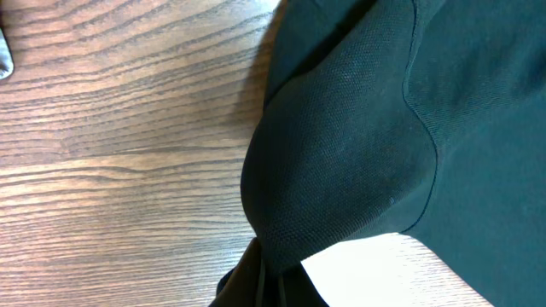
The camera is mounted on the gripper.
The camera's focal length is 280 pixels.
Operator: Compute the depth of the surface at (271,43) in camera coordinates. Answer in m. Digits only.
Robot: 0.161
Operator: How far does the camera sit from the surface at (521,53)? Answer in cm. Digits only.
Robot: 17.2
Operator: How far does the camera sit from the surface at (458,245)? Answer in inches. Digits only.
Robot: 8.3
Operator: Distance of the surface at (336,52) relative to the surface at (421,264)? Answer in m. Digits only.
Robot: 0.174
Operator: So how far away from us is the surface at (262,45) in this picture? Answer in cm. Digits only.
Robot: 16.2
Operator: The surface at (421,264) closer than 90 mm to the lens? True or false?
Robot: False.
